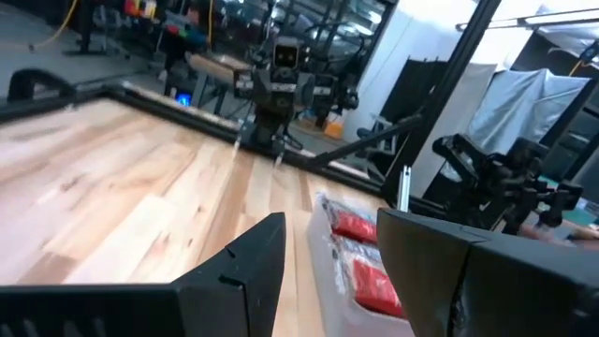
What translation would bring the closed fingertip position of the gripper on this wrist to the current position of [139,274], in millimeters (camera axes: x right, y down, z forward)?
(-175, 86, 196)

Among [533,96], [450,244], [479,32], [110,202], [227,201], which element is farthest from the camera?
[533,96]

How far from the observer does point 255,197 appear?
55.2 cm

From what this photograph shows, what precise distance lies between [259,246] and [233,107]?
3192mm

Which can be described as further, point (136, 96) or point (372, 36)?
point (372, 36)

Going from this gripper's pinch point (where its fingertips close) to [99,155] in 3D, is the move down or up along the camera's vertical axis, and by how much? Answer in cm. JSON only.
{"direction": "up", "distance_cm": 4.3}

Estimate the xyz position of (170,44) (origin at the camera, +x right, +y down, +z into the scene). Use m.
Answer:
(-1.634, -1.577, 3.738)

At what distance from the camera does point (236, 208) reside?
496 millimetres

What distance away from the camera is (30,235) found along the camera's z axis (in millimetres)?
294

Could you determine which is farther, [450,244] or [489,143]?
[489,143]

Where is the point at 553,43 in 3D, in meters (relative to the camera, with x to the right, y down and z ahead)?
(3.565, -1.814, 4.251)

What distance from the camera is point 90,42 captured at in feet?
13.366

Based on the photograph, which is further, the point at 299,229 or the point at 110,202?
the point at 299,229

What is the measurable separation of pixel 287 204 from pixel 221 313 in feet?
1.729

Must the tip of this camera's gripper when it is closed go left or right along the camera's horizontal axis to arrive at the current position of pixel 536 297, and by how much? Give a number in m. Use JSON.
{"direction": "right", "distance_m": 0.021}

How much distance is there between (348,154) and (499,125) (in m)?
2.691

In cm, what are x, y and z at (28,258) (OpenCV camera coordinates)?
(-24.8, 7.9, 27.2)

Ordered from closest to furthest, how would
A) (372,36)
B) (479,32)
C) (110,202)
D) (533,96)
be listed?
(110,202), (479,32), (533,96), (372,36)

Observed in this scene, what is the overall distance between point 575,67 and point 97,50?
6.801 metres

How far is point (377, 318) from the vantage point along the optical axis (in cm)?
28.1

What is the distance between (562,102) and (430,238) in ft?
10.077

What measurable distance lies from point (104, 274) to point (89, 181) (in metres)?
0.174

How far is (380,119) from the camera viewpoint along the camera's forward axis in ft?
14.565

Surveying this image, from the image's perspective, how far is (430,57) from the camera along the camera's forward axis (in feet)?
13.603

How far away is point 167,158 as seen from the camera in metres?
0.553

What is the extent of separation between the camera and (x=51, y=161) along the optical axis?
1.346 ft

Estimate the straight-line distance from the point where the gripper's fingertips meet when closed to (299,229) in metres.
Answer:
0.412
